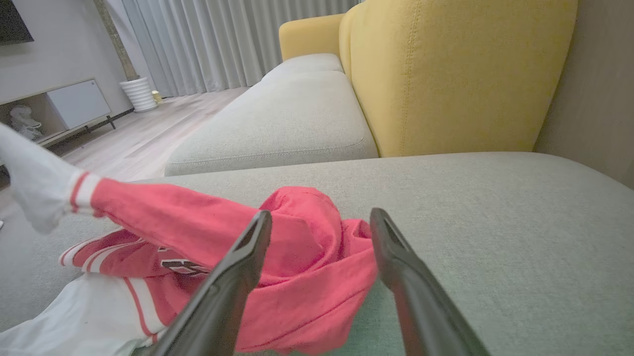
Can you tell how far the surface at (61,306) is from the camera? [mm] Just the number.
222
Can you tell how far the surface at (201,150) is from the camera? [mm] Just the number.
626
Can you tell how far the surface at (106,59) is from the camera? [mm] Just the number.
2757
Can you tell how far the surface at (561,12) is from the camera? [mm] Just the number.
368
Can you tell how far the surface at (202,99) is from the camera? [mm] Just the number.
3205
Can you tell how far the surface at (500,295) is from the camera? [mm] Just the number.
187
